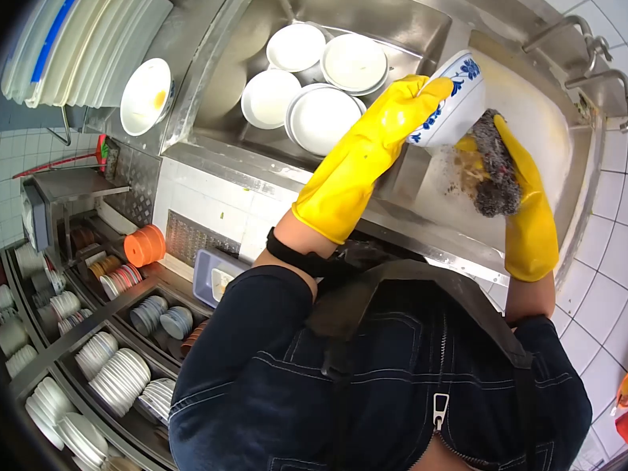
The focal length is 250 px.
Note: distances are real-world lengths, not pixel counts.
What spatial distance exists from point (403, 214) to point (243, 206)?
3.718 feet

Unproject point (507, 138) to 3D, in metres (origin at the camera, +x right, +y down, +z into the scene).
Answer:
(0.259, -0.130, 0.234)

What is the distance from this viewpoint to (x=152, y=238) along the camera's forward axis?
5.064 feet

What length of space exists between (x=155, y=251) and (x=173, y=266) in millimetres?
192

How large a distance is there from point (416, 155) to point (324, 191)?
0.289 metres

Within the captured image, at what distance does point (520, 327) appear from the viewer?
25.7cm

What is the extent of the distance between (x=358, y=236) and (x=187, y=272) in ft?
5.208

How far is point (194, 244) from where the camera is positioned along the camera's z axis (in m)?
1.581

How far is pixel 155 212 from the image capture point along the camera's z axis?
1.593 m

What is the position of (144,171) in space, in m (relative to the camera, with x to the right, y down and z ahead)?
(-1.341, -0.461, 1.519)

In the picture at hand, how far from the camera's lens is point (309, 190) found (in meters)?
0.297

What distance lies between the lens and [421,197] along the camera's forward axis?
22.18 inches

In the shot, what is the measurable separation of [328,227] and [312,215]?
1.01 inches

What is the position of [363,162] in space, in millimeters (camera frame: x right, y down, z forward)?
(55, -82, 264)

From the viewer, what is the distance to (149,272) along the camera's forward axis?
5.328 ft

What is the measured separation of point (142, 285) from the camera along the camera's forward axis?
141.3 centimetres

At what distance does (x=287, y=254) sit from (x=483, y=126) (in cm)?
31.8

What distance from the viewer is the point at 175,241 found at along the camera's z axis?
63.96 inches
